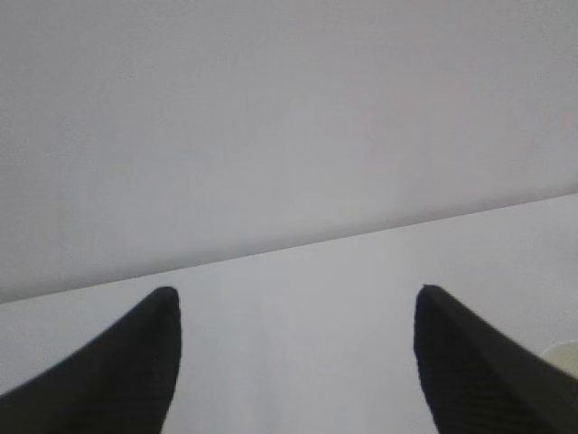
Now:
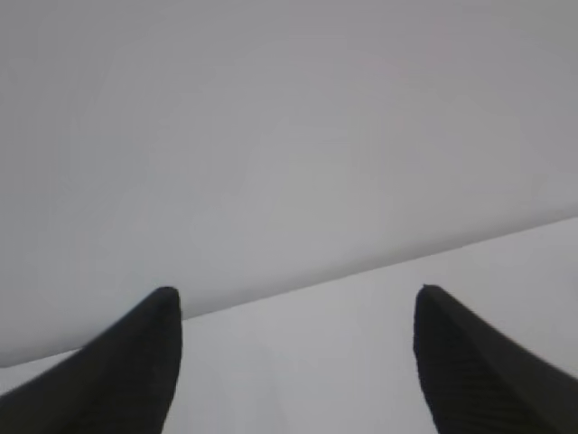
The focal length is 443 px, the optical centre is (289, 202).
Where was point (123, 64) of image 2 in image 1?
[203, 64]
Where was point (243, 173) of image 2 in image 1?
[284, 148]
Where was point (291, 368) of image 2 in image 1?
[313, 300]
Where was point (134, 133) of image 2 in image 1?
[205, 114]
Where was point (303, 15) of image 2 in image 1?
[341, 30]
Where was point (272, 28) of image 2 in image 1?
[316, 39]
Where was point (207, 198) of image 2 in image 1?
[255, 166]
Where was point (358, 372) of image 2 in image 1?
[364, 306]
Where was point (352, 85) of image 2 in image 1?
[375, 83]
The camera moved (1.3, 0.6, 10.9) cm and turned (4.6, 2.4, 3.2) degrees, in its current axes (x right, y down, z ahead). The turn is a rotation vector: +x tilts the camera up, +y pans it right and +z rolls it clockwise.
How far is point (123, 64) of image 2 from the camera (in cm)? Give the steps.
Same point in image 1: (203, 64)
Lens distortion: small
Corrected for the turn = (203, 64) rotated by (-4.6, -2.4, -3.2) degrees = (179, 106)
Shift in x = 179 − 123 = 56 px
Pixels from centre = 179 − 289 = -110 px
Depth = (focal length × move right − pixels from centre × move ahead) ÷ shift = (443 × 1.3 − (-110) × 10.9) ÷ 56 = (575.9 − (-1199)) ÷ 56 = 1774.9 ÷ 56 = 31.7 cm
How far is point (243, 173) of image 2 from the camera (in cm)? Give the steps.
Same point in image 1: (284, 148)
Lens distortion: small
Corrected for the turn = (284, 148) rotated by (-4.6, -2.4, -3.2) degrees = (264, 185)
Shift in x = 264 − 243 = 21 px
Pixels from centre = 264 − 289 = -25 px
Depth = (focal length × move right − pixels from centre × move ahead) ÷ shift = (443 × 1.3 − (-25) × 10.9) ÷ 21 = (575.9 − (-272.5)) ÷ 21 = 848.4 ÷ 21 = 40.4 cm
